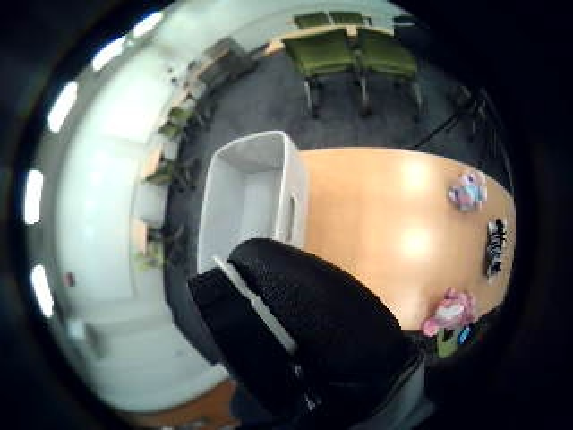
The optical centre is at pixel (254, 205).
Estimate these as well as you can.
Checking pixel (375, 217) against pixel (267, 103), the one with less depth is pixel (375, 217).
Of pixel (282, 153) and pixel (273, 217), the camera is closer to pixel (282, 153).
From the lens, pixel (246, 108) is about 171.7 centimeters away.
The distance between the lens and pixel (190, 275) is 187.3 centimeters.
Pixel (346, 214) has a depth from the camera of 29.5 centimeters.
